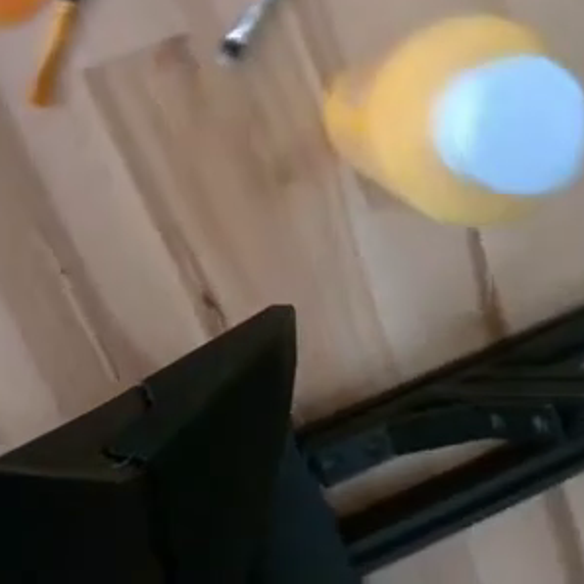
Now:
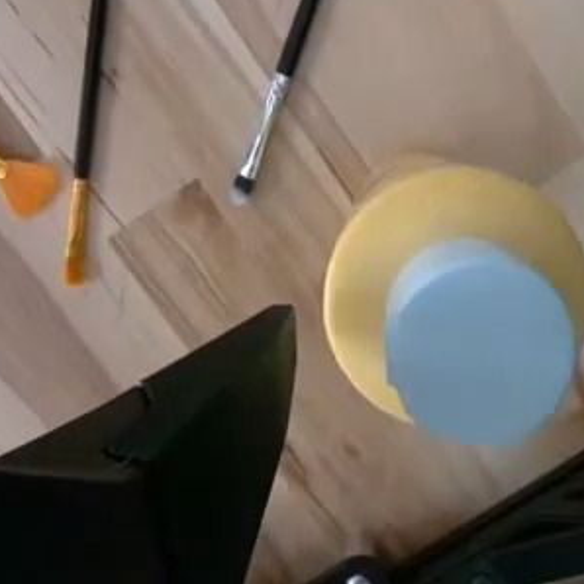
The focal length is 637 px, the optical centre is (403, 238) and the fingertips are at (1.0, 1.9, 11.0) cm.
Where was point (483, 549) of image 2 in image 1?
[380, 419]
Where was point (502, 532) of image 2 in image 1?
[400, 405]
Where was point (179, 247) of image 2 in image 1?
[150, 95]
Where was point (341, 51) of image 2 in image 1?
out of view
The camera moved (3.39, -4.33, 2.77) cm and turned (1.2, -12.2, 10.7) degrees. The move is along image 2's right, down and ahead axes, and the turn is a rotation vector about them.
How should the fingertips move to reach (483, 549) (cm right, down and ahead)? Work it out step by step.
Same point in image 1: (380, 419)
Lens distortion: small
Corrected for the turn = (380, 419) rotated by (-1.2, 12.2, -10.7) degrees = (553, 426)
Parallax in y = 426 - 549 = -123 px
Pixels from centre = 426 - 238 = 188 px
Depth = (focal length * move down - pixels from centre * move ahead) / parallax = (637 * (-4.33) - 188 * 2.77) / (-123) = (-2758.21 - 520.76) / (-123) = -3278.97 / (-123) = 26.7 cm
Right of the camera = (x - centre x) * depth / focal length = (483 - 403) * 26.7 / 637 = 3.4 cm
Down from the camera = (y - centre y) * depth / focal length = (549 - 238) * 26.7 / 637 = 13.0 cm
From the fingertips = (right, down, depth) - fingertips = (3.4, 13.0, 26.7) - (1.0, 1.9, 11.0) = (2.4, 11.1, 15.7) cm
Between the fingers? no
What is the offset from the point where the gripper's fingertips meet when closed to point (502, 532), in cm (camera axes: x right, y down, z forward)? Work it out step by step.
Same point in image 1: (400, 405)
Lens distortion: small
Corrected for the turn = (400, 405) rotated by (-1.2, 12.2, -10.7) degrees = (571, 409)
Parallax in y = 409 - 532 = -123 px
Pixels from centre = 409 - 238 = 171 px
Depth = (focal length * move down - pixels from centre * move ahead) / parallax = (637 * (-4.33) - 171 * 2.77) / (-123) = (-2758.21 - 473.67) / (-123) = -3231.88 / (-123) = 26.3 cm
Right of the camera = (x - centre x) * depth / focal length = (502 - 403) * 26.3 / 637 = 4.1 cm
Down from the camera = (y - centre y) * depth / focal length = (532 - 238) * 26.3 / 637 = 12.1 cm
From the fingertips = (right, down, depth) - fingertips = (4.1, 12.1, 26.3) - (1.0, 1.9, 11.0) = (3.1, 10.2, 15.3) cm
Between the fingers? no
